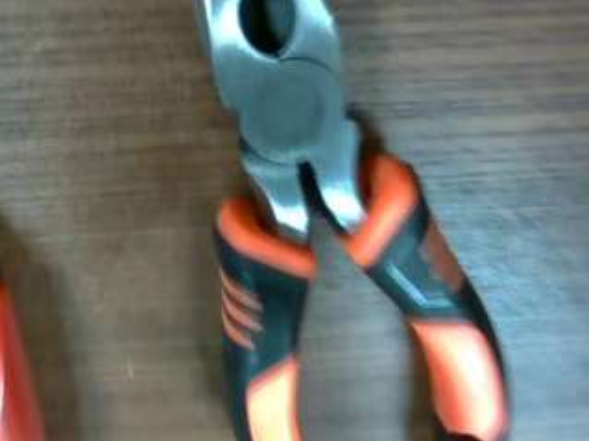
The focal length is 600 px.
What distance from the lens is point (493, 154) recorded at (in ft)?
0.38

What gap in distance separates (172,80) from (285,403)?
64 mm

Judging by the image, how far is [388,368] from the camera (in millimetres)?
137

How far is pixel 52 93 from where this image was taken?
96mm

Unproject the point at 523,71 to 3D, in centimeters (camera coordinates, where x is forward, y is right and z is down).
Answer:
(11.1, 3.9, -2.6)

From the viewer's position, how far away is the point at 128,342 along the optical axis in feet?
0.40

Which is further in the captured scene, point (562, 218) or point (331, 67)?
point (562, 218)

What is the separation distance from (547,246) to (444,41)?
5.0 cm

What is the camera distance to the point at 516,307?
135 millimetres

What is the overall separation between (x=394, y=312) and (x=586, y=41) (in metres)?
0.06

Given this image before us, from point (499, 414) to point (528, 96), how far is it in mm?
64

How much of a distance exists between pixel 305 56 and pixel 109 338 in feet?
0.23

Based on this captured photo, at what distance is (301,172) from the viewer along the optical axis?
99 millimetres

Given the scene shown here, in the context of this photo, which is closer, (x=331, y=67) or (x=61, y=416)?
(x=331, y=67)

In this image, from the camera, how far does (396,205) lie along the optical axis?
0.10 metres

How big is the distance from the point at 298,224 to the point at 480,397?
56 millimetres

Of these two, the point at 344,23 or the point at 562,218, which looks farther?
the point at 562,218

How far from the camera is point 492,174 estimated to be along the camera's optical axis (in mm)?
119

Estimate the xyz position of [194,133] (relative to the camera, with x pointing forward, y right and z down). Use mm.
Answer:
(104, -18, -15)

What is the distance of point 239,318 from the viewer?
10.6cm

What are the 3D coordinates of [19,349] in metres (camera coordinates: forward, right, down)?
(0.109, -0.053, 0.025)
